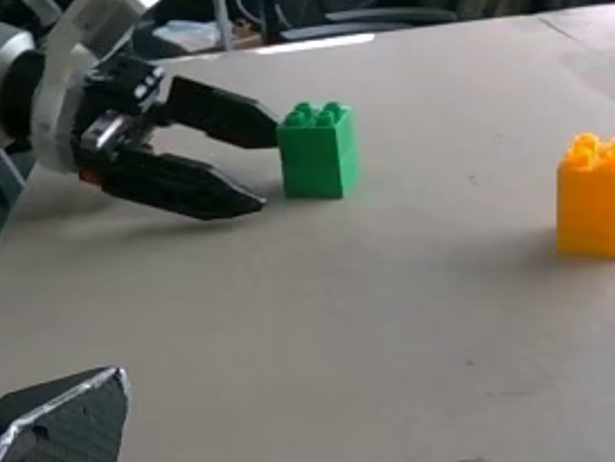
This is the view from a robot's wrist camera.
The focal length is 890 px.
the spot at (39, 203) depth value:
49.9 cm.
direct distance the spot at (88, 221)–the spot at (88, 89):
6.9 cm.
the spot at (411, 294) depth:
35.1 cm.
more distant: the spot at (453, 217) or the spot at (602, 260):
The spot at (453, 217).
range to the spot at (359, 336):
32.7 cm.
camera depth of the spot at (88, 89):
44.4 cm.
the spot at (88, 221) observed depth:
46.6 cm.
